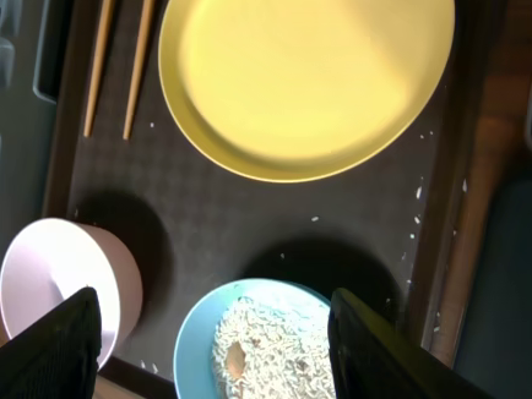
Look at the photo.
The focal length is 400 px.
Q: Suppose you drive the end effector forward by 0.07 meters. Would you still come up short of the blue bowl at 275,293? Return JSON.
A: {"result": true}
Q: Robot, how far forward along the gripper's pointing direction is the yellow plate at 307,39 from your fingertips? Answer in m. Return JSON.
A: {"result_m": 0.203}
Q: Move the jaws to point at the yellow plate at 307,39: how far each way? Answer in m. Return JSON. Count left and down as positive.
A: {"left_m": -0.062, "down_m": -0.045}
Q: sideways offset the blue bowl at 275,293 vs gripper
Answer in m. Return JSON. Use signs: + is left.
A: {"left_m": -0.042}
